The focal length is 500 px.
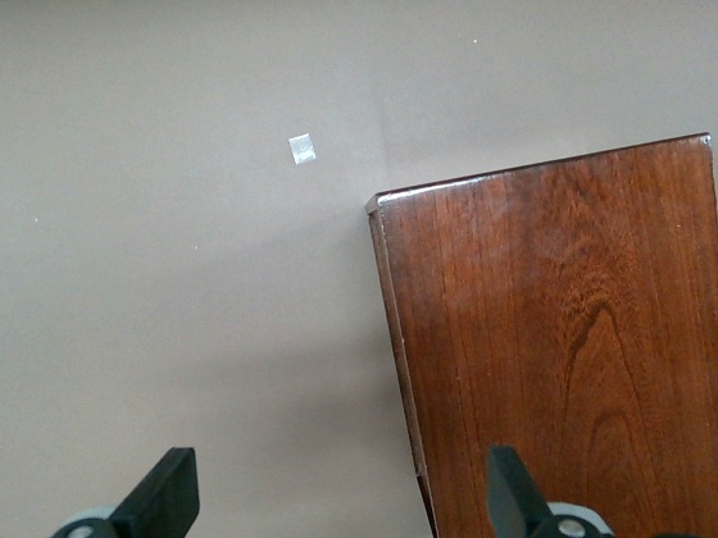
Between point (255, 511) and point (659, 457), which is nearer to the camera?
point (659, 457)

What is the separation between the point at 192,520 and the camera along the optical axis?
5.89 inches

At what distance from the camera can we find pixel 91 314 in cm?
57.4

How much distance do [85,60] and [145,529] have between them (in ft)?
1.902

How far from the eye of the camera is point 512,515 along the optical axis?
0.119 metres

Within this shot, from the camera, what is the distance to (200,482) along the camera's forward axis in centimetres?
59.5

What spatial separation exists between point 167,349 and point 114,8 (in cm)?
38.2

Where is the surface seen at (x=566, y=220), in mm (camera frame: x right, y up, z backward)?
(157, 36, -377)

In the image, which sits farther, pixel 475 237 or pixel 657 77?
pixel 657 77

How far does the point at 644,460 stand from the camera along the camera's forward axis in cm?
39.6

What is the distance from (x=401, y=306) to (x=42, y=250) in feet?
1.446

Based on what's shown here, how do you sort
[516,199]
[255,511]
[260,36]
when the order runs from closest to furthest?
[516,199]
[260,36]
[255,511]

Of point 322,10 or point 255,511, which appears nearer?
point 322,10

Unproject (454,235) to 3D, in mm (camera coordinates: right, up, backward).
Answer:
(72, 25, -374)

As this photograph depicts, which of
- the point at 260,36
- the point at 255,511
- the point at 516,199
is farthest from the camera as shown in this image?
the point at 255,511

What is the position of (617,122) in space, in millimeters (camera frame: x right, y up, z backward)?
(300, 170, -580)

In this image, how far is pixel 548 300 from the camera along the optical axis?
1.250 feet

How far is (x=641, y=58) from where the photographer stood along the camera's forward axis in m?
0.574

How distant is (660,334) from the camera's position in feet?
1.271

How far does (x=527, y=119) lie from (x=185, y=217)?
16.05 inches

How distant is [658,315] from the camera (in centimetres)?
38.6

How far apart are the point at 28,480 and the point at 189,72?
0.521 m

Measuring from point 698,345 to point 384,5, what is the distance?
46.0cm
